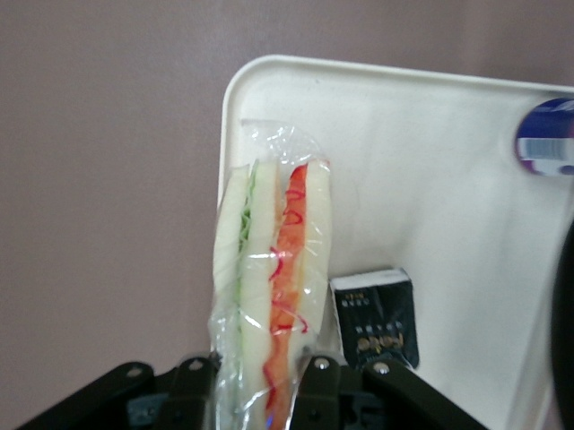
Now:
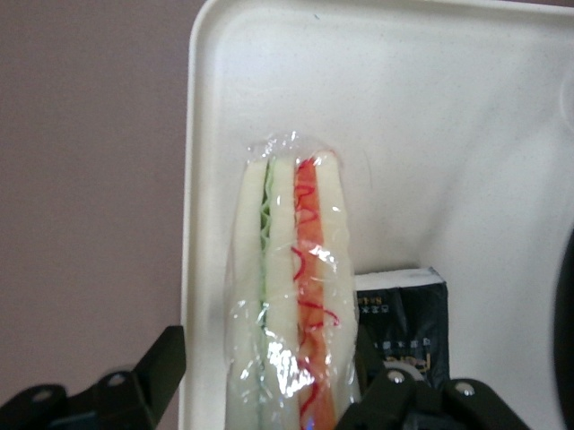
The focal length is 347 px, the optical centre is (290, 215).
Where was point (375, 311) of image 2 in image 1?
[359, 303]
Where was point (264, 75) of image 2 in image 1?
[277, 124]
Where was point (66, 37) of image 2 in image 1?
[126, 94]
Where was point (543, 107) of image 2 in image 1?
[488, 148]
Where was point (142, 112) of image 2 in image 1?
[183, 151]
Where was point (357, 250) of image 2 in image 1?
[347, 255]
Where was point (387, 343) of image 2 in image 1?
[369, 327]
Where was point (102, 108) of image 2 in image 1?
[152, 148]
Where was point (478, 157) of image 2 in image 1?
[439, 185]
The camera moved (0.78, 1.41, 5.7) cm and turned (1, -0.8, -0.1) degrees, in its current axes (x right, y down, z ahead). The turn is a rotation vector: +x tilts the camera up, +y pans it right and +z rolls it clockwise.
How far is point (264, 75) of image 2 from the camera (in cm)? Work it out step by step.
In image 1: (277, 124)
Lens distortion: small
Without the rotation = (277, 124) rotated by (-1, 0.8, 0.1) degrees = (282, 130)
Parallax in y = 130 − 75 = 55 px
Pixels from centre = 130 − 215 = -85 px
Depth = (focal length × move down − pixels from centre × move ahead) / parallax = (347 × 1.41 − (-85) × 5.7) / 55 = (489.27 − (-484.5)) / 55 = 973.77 / 55 = 17.7 cm
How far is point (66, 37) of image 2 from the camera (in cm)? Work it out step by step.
In image 1: (126, 94)
Lens distortion: small
Without the rotation = (126, 94) rotated by (-1, 0.8, 0.1) degrees = (133, 101)
Parallax in x = 133 − 66 = 67 px
Pixels from centre = 133 − 290 = -157 px
Depth = (focal length × move right − pixels from centre × move ahead) / parallax = (347 × 0.78 − (-157) × 5.7) / 67 = (270.66 − (-894.9)) / 67 = 1165.56 / 67 = 17.4 cm
